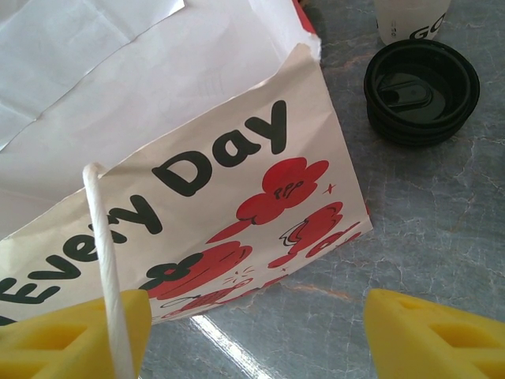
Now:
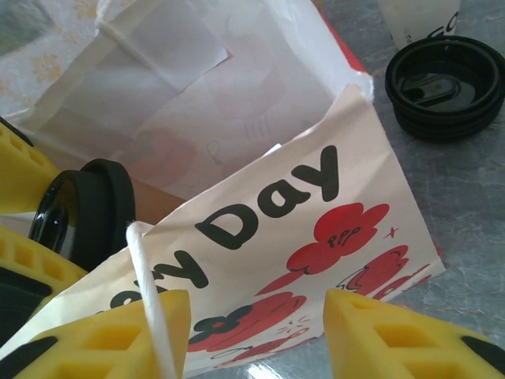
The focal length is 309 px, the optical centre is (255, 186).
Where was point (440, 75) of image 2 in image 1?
[417, 80]
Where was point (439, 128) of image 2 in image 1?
[406, 135]
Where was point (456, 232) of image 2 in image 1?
[402, 234]
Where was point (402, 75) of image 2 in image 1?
[381, 73]
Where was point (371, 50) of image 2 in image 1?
[354, 33]
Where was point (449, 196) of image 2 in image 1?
[402, 199]
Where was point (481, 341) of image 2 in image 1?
on the gripper
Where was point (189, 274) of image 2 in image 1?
moved
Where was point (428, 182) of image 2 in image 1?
[385, 183]
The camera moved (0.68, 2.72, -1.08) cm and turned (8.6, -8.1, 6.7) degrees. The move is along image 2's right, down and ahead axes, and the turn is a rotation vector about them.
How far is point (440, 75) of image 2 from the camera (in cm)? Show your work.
Match in image 1: (417, 80)
Lens distortion: small
Corrected for the turn = (417, 80) rotated by (-8.6, 8.1, -6.7) degrees = (456, 102)
Disparity in y = 102 − 75 = 27 px
Pixels from centre = 102 − 186 = -84 px
Depth = (focal length × move down − pixels from centre × move ahead) / disparity = (309 × 2.72 − (-84) × (-1.08)) / 27 = (840.48 − 90.72) / 27 = 749.76 / 27 = 27.8 cm
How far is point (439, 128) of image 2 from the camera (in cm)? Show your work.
Match in image 1: (406, 135)
Lens distortion: small
Corrected for the turn = (406, 135) rotated by (-8.6, 8.1, -6.7) degrees = (456, 159)
Disparity in y = 159 − 128 = 31 px
Pixels from centre = 159 − 186 = -27 px
Depth = (focal length × move down − pixels from centre × move ahead) / disparity = (309 × 2.72 − (-27) × (-1.08)) / 31 = (840.48 − 29.16) / 31 = 811.32 / 31 = 26.2 cm
